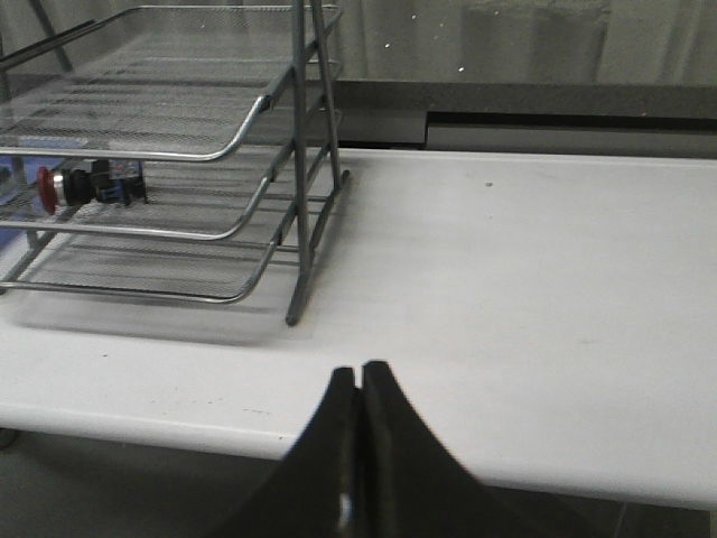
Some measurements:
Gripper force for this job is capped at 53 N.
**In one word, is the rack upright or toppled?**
Upright

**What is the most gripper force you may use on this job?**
53 N

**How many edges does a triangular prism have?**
A triangular prism has nine edges.

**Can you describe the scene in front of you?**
A white tabletop fills most of the view, with a grey metal rack of mesh shelves standing at its left side. A small object with red and black parts sits on one of the shelves, and my dark gripper reaches in from the bottom edge. Behind the table there is a dark, greyish background.

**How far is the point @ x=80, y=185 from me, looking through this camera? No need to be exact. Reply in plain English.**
Maybe 439 mm.

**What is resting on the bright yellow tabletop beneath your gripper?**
Nothing; and the tabletop is white.

